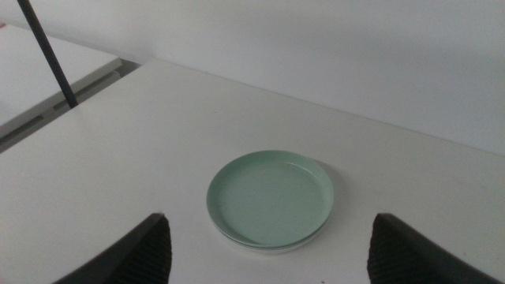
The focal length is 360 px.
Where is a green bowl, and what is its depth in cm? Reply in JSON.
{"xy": [269, 199], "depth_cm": 54.1}
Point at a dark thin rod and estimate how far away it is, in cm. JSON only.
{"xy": [48, 54], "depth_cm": 72.0}
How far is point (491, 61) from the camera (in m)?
0.51
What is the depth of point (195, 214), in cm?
54.0
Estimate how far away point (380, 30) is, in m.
0.58
